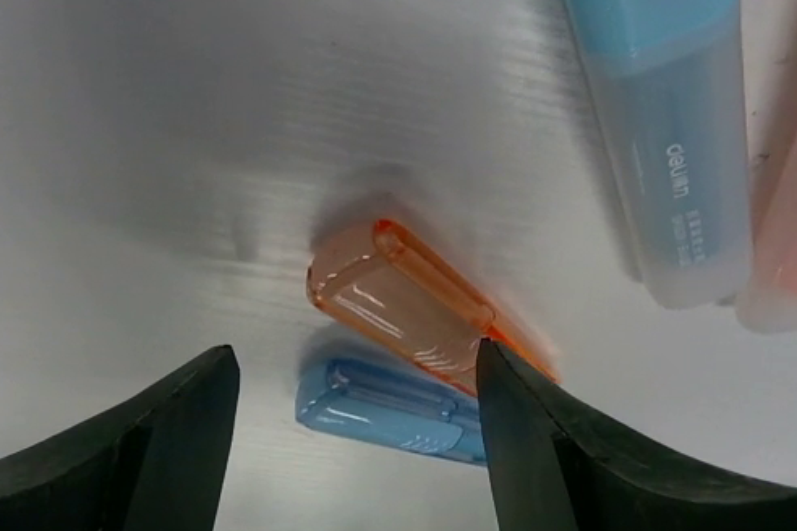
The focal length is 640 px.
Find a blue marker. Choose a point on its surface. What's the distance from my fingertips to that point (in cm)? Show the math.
Where the fingertips would meet: pixel (356, 354), depth: about 14.9 cm
Blue marker: pixel (349, 397), depth: about 18.2 cm
Ahead = object depth - fingertip depth = 18.2 - 14.9 = 3.3 cm
Right of the fingertips: about -0.3 cm
Down from the fingertips: about 1.6 cm
Straight-line distance = sqrt(ahead^2 + right^2 + down^2) = sqrt(3.3^2 + (-0.3)^2 + 1.6^2) = 3.7 cm
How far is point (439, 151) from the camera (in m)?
0.134
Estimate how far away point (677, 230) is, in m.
0.133
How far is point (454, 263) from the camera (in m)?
0.159
